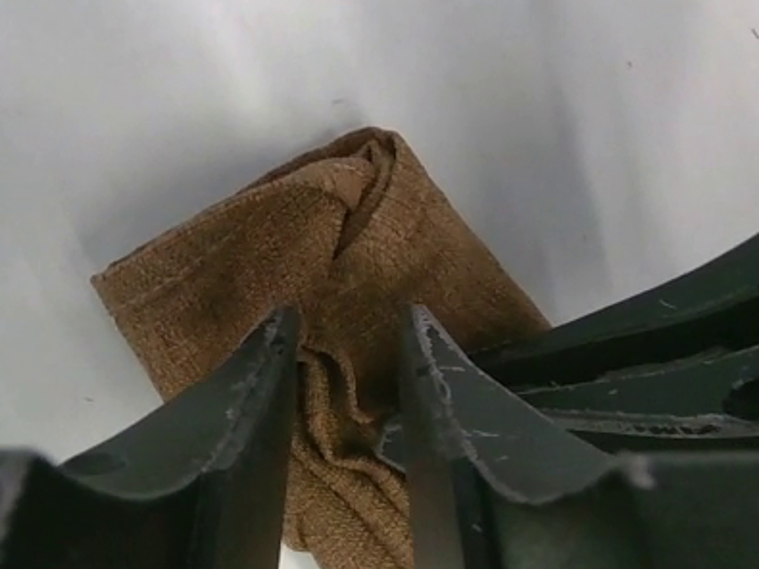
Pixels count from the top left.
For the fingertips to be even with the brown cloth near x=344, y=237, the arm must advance 24 mm.
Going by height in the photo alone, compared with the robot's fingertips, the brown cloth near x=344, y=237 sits higher.
